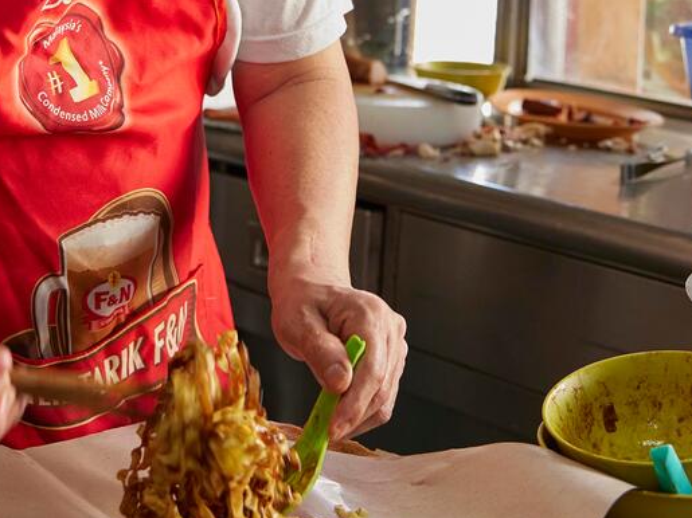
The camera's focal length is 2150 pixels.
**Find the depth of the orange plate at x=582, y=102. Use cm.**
approx. 257.2 centimeters

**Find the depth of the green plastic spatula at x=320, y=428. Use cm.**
approx. 141.7 centimeters

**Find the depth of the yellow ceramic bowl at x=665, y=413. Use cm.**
approx. 145.0 centimeters

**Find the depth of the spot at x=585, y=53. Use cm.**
approx. 274.8 centimeters

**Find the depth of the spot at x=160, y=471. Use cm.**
approx. 135.7 centimeters

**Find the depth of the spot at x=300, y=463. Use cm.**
approx. 141.0 centimeters

